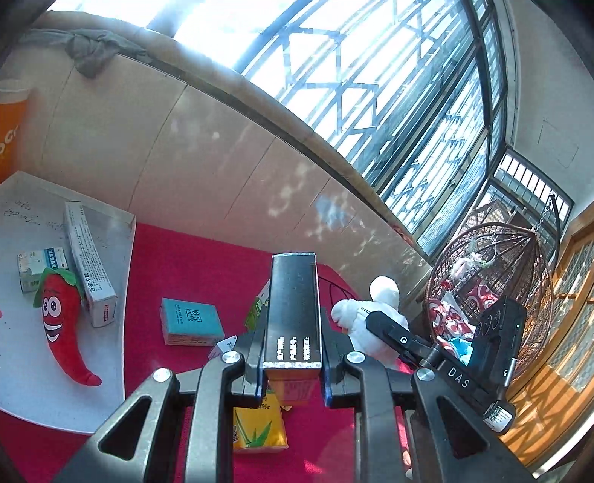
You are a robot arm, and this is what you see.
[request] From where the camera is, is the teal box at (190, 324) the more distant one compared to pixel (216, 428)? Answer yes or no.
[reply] yes
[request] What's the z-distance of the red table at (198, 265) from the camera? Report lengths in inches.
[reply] It's roughly 14.7in from the lens.
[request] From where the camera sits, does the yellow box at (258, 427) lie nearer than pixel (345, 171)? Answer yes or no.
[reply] yes
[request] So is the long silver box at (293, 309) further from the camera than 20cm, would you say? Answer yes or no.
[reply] no
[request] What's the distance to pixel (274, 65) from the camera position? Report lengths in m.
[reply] About 0.514m from the camera.
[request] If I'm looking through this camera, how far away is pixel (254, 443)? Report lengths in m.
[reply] Roughly 0.150m from the viewpoint.
